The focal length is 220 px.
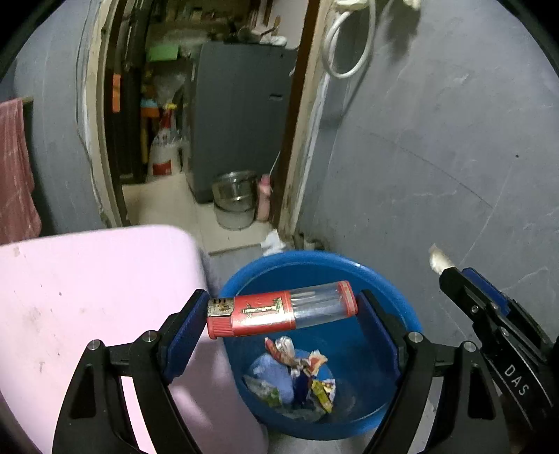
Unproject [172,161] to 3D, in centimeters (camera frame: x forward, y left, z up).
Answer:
(132.0, 77.1, 52.8)

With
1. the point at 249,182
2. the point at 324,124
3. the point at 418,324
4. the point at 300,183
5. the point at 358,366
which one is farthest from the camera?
the point at 249,182

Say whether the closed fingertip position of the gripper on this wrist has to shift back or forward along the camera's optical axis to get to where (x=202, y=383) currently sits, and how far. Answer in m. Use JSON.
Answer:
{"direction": "back", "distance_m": 0.026}

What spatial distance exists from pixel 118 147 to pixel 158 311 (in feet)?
4.668

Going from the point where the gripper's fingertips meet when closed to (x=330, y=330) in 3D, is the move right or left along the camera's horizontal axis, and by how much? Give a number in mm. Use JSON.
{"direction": "right", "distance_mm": 96}

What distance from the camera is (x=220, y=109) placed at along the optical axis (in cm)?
81.9

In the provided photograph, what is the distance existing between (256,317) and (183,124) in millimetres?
1435

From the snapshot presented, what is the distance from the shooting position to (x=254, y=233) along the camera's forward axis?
99.7 centimetres

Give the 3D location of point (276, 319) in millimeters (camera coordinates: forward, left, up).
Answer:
(102, 2, -42)

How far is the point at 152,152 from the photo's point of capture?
1218 millimetres

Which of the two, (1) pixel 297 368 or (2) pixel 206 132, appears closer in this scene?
(1) pixel 297 368

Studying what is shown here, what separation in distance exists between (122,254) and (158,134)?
1.407 metres

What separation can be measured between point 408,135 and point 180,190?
4.004ft

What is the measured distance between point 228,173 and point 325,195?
0.490 metres

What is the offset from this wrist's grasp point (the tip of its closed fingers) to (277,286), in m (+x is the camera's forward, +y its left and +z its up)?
(0.185, 0.005, -0.041)

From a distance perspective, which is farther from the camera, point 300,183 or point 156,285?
point 300,183

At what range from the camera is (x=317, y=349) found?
16.07 inches

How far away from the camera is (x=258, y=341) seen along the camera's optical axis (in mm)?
372

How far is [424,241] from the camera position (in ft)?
1.599

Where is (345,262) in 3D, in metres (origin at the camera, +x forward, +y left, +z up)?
(0.319, -0.100, -0.041)

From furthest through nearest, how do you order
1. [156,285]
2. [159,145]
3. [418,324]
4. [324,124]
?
1. [159,145]
2. [324,124]
3. [418,324]
4. [156,285]

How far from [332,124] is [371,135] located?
0.545ft

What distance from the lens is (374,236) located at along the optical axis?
657mm

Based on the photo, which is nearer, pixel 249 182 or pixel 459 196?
pixel 459 196

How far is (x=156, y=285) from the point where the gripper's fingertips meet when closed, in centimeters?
10.4

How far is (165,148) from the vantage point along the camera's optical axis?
4.053 ft

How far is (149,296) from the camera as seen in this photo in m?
0.141
